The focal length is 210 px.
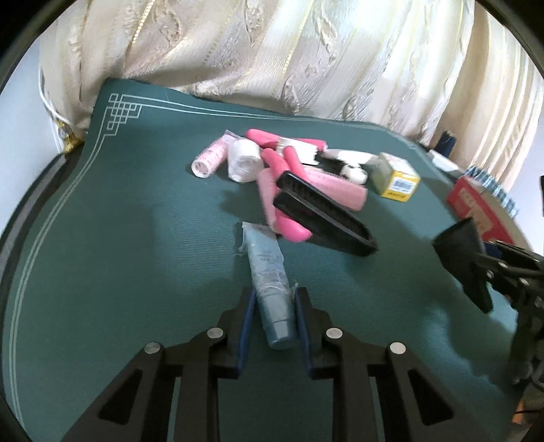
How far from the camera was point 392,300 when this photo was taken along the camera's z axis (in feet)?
0.49

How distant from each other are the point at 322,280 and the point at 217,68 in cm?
39.6

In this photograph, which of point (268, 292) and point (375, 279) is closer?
point (268, 292)

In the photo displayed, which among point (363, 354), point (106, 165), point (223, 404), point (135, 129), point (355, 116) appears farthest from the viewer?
point (355, 116)

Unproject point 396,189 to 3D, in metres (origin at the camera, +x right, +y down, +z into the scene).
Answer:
(0.157, -0.064, 0.232)

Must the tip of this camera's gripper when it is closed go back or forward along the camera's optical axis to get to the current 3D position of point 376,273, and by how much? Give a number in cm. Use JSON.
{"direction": "forward", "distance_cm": 3.6}

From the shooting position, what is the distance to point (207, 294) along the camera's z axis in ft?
0.45

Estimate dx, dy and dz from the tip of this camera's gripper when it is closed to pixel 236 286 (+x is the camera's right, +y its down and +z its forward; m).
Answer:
(-0.027, -0.001, 0.013)

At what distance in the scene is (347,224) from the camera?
6.26 inches

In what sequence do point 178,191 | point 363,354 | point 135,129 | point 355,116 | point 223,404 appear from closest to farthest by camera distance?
point 363,354
point 223,404
point 178,191
point 135,129
point 355,116

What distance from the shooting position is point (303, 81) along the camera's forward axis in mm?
325

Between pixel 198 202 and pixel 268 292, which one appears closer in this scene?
pixel 268 292

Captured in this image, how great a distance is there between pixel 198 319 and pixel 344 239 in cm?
11.8

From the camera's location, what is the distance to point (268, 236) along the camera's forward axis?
165 millimetres

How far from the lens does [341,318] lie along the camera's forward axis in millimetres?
137

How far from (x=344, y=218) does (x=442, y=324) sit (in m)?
0.14

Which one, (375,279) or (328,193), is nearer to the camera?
(375,279)

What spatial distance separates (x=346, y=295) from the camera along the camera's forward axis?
150mm

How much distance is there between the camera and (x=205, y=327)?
0.12m

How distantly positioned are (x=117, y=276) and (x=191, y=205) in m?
0.10

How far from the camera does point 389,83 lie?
1.232ft

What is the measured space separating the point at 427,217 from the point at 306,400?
0.28 meters

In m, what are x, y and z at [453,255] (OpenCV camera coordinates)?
(0.144, 0.014, 0.122)

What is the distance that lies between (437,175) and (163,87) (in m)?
0.62

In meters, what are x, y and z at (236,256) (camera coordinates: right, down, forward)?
(-0.029, 0.014, 0.160)

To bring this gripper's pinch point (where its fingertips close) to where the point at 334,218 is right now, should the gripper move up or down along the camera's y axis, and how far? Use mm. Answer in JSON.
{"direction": "up", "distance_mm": 49}

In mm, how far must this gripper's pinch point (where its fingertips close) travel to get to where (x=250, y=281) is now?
24
